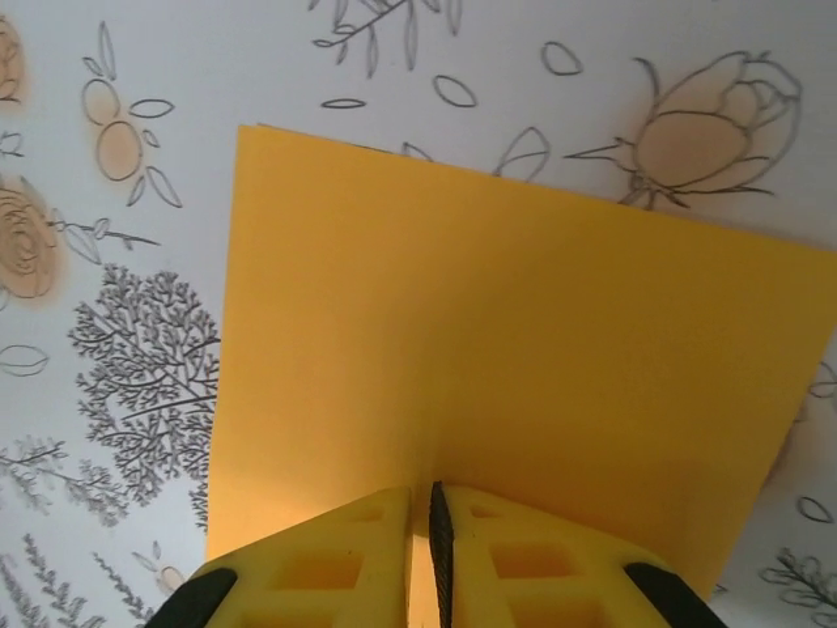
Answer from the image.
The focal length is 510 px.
Compute the x-y correction (tool frame, no approach) needed to point the gripper at the thin orange-yellow paper sheet seen at x=599, y=363. In millimeters, please. Count left and up as positive.
Answer: -25, 33
